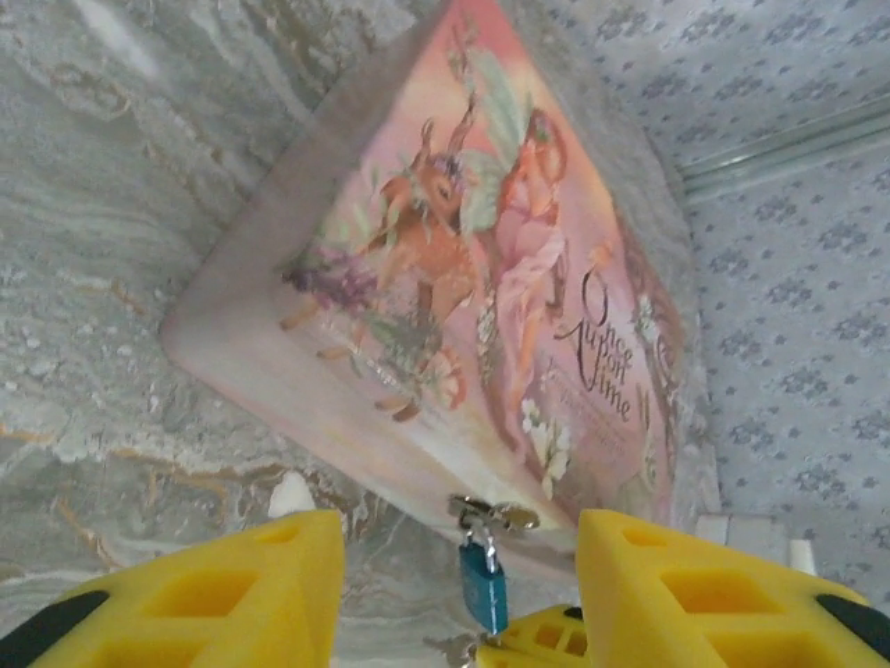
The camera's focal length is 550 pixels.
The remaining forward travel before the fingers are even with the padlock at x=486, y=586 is three inches.
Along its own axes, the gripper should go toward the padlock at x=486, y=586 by zero inches to the right and four inches down.
